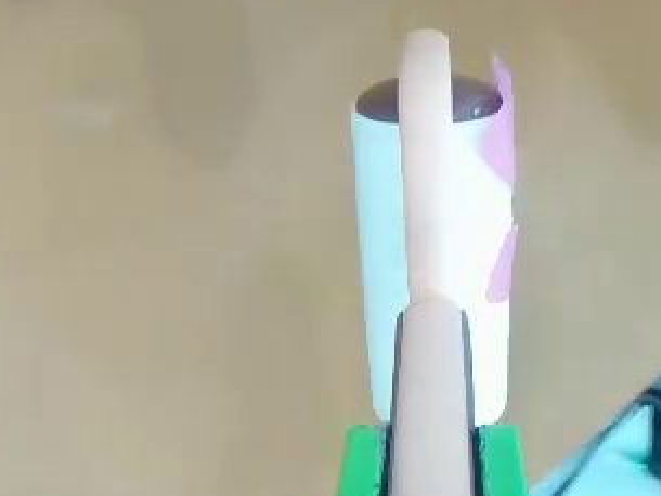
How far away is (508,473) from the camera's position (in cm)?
13.3

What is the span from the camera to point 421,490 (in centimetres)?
12.8

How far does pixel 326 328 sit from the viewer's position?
417 mm

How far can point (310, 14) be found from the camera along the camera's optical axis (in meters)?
0.368

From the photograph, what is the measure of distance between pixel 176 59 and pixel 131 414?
16.2cm

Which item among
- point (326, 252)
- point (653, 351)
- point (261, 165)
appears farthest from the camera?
point (653, 351)

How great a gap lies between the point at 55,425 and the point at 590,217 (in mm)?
391

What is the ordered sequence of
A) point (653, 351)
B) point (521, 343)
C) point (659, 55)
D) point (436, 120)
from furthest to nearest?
1. point (653, 351)
2. point (659, 55)
3. point (521, 343)
4. point (436, 120)

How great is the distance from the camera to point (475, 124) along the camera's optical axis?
0.191 metres

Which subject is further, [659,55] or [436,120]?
[659,55]

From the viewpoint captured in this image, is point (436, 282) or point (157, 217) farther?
point (157, 217)

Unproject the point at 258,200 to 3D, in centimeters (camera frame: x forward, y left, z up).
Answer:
(37.4, 3.4, 2.3)

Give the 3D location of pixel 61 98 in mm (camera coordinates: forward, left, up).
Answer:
(305, 110, 60)

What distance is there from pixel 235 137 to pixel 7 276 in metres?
0.120

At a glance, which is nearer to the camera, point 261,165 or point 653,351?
point 261,165

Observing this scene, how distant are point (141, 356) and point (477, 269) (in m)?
0.202

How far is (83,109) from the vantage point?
31.1 cm

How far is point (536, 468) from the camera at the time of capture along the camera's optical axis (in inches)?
22.70

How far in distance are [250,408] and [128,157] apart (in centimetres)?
14.6

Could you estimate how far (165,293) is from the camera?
0.354 meters

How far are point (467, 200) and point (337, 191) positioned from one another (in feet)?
0.694

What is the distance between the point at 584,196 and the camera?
0.536 metres

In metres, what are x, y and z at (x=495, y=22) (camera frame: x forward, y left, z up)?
(0.445, -0.095, 0.134)
